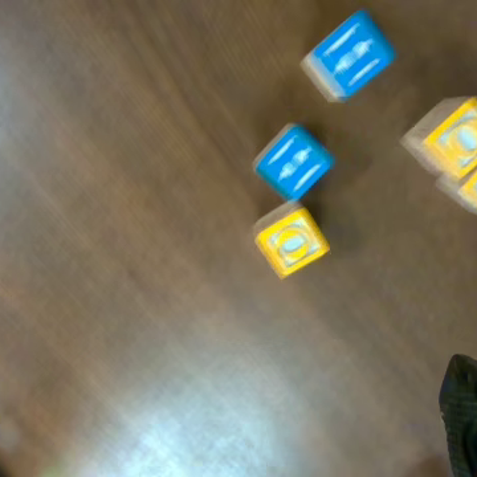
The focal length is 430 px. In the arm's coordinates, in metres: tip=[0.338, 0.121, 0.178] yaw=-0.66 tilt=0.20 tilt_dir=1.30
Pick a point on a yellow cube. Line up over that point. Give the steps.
Yellow cube: at (289, 237)
Spot straight below the gripper: (225, 214)
Offset right in the image ≈ 0.038 m
Offset up in the image ≈ -0.006 m
Image right, in the arm's axes = (cos(yaw), sin(yaw)) = (cos(-0.66), sin(-0.66)) = (0.790, -0.613)
Image up, in the arm's axes = (-sin(yaw), cos(yaw)) = (0.613, 0.790)
Move = offset right * image right + offset up * image up = 0.038 * (0.790, -0.613) + (-0.006) * (0.613, 0.790) = (0.026, -0.028) m
Goal = tip + move = (0.338, 0.121) + (0.026, -0.028) = (0.364, 0.093) m
Length of the move = sqrt(0.026^2 + (-0.028)^2) = 0.038 m
Already lined up (within 0.02 m)? 0.038 >= 0.02, so no
